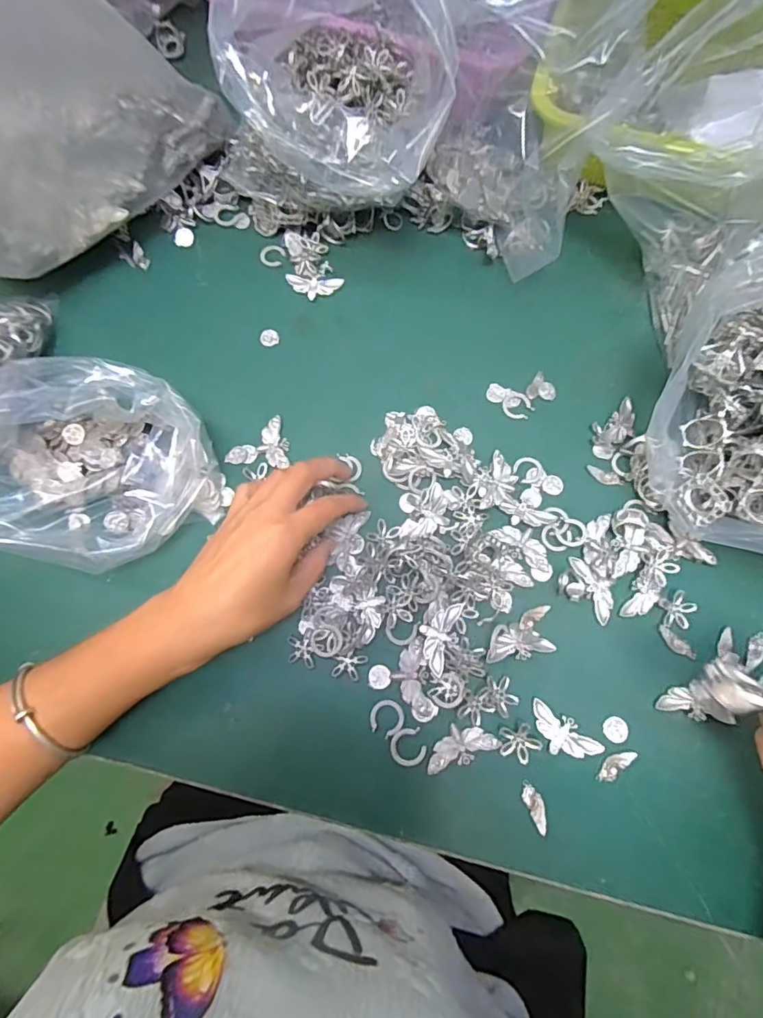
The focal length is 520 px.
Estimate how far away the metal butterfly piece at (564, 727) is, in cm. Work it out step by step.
Endpoints: (533, 699), (600, 754)
Physical size ≈ 5.5 cm
Size in the image = √((600 − 533)² + (754 − 699)²) = 87 px
Depth = focal length × physical size / size in the image = 520 × 5.5 / 87 = 32.9 cm
